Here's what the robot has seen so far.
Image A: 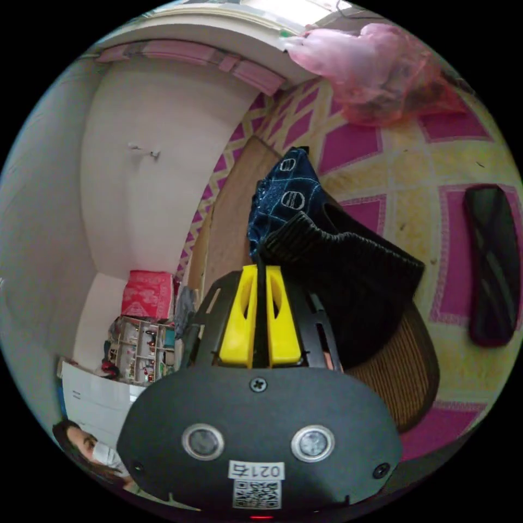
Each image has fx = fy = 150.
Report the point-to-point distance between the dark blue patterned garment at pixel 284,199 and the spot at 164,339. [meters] 3.71
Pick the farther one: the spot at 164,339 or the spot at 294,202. spot at 164,339
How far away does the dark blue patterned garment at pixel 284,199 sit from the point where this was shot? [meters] 0.47
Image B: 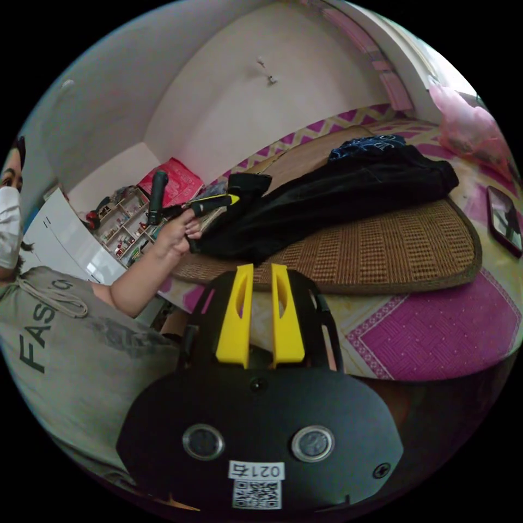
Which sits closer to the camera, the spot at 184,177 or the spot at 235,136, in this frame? spot at 235,136
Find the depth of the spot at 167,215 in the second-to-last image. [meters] 2.14
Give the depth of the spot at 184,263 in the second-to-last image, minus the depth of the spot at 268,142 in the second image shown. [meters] 1.03
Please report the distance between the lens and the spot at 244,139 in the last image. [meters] 2.05
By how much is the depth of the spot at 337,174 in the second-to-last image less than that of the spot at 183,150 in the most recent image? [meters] 2.15
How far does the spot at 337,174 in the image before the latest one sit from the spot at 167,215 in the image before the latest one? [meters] 2.56
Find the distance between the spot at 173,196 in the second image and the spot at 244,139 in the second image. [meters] 1.85
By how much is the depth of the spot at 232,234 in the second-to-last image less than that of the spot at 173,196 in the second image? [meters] 1.77
